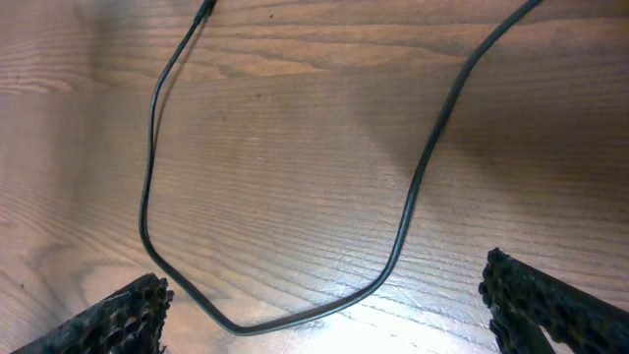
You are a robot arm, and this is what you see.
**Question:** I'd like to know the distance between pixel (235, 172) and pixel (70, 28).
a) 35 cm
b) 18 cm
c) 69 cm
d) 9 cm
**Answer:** a

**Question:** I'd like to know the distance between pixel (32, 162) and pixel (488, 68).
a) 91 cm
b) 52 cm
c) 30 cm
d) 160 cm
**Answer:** b

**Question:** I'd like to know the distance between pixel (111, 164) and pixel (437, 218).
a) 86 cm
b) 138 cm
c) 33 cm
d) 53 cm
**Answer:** c

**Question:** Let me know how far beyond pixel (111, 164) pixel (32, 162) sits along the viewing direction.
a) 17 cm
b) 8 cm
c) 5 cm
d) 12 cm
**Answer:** b

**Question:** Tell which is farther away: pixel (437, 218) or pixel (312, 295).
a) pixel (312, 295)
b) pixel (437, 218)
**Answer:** a

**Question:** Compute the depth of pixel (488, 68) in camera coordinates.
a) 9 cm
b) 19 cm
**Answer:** b

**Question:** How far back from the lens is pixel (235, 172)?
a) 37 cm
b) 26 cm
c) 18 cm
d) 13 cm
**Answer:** b

